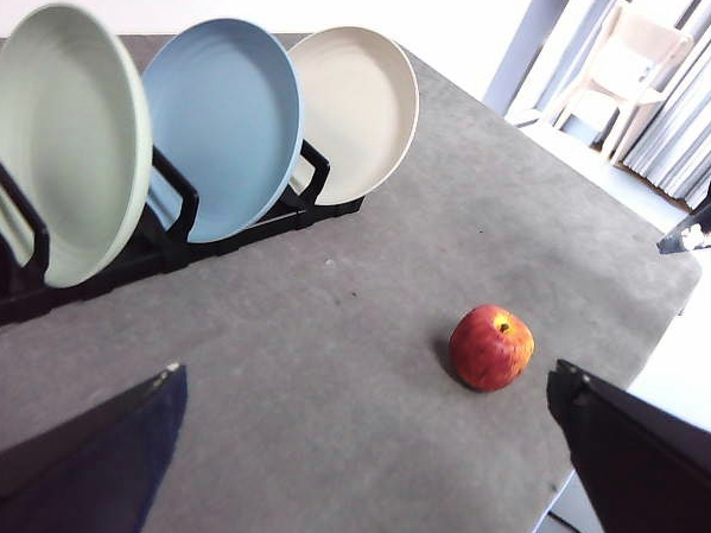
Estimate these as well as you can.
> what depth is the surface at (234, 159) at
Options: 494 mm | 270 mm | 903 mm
494 mm
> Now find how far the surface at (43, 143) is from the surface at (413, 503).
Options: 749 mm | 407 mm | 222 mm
407 mm
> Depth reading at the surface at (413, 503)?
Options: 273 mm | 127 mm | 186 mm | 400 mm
400 mm
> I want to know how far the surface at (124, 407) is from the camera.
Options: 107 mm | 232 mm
107 mm
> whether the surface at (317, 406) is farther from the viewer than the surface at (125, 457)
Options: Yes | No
Yes
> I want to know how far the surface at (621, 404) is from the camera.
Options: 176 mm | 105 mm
105 mm
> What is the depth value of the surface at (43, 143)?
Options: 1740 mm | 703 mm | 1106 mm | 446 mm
446 mm
